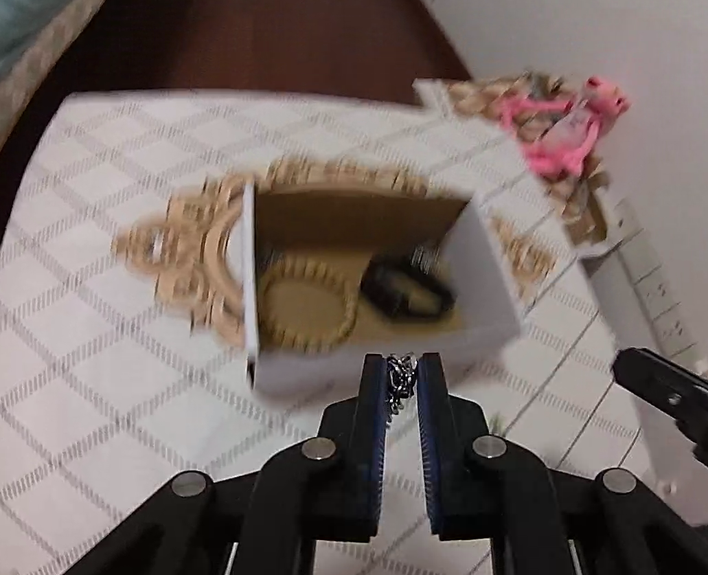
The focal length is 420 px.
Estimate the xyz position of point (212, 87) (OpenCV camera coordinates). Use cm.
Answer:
(-41.9, -55.9, 106.3)

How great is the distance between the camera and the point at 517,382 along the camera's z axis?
0.327 m

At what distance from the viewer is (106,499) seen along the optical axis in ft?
0.694

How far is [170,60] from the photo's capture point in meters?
1.081

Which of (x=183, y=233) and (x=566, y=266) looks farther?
(x=566, y=266)

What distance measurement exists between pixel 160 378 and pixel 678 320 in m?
0.846

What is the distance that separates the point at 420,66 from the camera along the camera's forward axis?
138.8 cm

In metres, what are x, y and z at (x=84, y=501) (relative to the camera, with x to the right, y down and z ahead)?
(-0.177, 0.140, 0.206)

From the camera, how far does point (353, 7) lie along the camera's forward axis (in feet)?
4.997

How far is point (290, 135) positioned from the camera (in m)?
0.400

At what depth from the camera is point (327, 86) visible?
1186mm

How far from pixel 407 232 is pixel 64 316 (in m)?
0.284

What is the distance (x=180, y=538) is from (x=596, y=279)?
99.1 centimetres

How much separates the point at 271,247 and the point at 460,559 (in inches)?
10.74

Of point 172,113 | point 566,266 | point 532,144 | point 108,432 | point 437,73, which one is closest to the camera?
point 108,432

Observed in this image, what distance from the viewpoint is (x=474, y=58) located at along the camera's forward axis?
4.087 feet

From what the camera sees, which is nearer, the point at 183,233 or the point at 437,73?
the point at 183,233

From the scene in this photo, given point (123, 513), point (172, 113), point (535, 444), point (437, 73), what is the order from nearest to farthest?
1. point (123, 513)
2. point (535, 444)
3. point (172, 113)
4. point (437, 73)

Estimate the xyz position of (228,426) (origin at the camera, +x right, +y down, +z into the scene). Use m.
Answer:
(-0.084, 0.092, 0.260)

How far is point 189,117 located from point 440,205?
266mm

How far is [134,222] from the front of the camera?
0.312 m

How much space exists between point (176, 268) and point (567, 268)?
1.237ft

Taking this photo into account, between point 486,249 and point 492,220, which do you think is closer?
point 486,249
